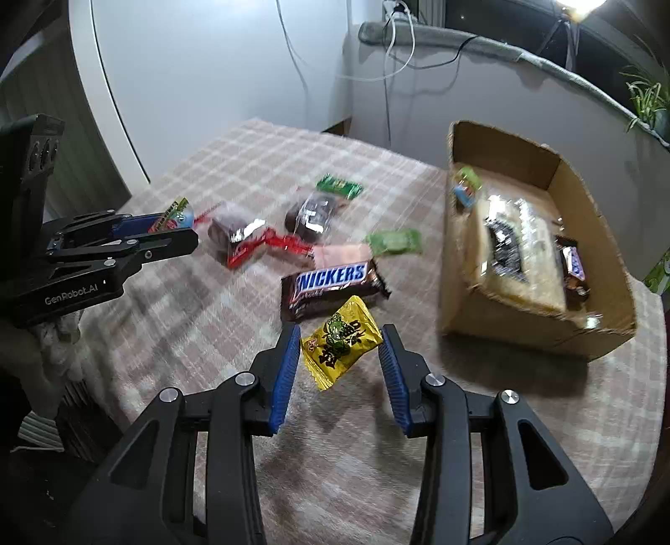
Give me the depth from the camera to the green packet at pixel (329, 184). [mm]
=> 267 mm
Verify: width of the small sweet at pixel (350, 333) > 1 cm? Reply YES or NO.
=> YES
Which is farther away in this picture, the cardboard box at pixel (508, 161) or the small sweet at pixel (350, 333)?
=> the cardboard box
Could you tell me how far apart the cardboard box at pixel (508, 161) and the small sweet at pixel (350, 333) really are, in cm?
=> 31.0 cm
